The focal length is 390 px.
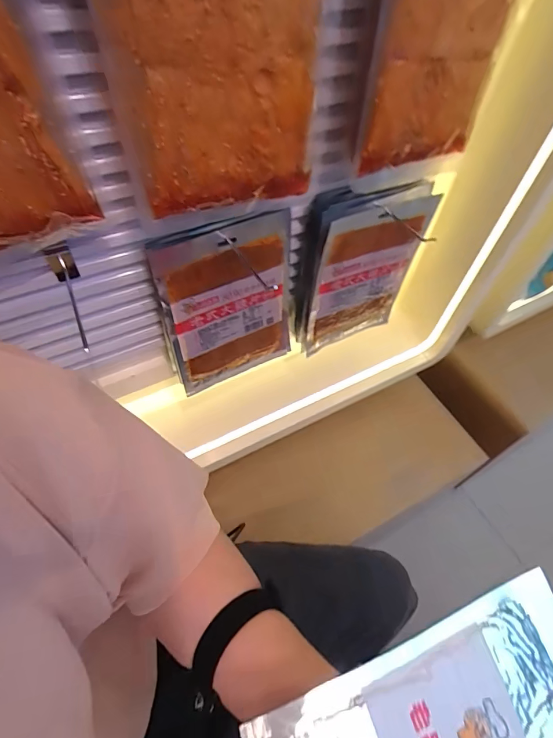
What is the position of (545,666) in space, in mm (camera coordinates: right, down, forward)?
(193, 213, 282)

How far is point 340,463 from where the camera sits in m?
0.699

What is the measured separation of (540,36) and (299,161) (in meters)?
0.357

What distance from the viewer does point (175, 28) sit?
25.7cm

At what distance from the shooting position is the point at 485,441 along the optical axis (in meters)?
0.857

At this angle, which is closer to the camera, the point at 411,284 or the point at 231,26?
the point at 231,26

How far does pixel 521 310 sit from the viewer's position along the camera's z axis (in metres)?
0.844

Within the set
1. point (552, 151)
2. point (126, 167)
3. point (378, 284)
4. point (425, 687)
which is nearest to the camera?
point (425, 687)

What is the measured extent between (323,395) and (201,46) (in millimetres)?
516

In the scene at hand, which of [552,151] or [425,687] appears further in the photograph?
[552,151]

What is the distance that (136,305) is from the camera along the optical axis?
0.485 metres

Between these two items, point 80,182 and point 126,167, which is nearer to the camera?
point 80,182

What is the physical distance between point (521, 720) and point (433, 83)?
51.2cm

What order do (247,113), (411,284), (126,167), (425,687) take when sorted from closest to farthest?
(425,687) < (247,113) < (126,167) < (411,284)

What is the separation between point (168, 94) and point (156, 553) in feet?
1.077

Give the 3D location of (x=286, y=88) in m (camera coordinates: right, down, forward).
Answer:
(0.007, -0.218, 0.307)

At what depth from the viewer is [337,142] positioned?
0.447 metres

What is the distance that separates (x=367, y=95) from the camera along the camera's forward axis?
1.192 feet

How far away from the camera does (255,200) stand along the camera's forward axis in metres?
0.378

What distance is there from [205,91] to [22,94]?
120 millimetres

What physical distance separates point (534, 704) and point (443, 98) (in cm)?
50.5

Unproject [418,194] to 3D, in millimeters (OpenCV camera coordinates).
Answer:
(187, -229, 518)

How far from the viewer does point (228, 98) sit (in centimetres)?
29.4
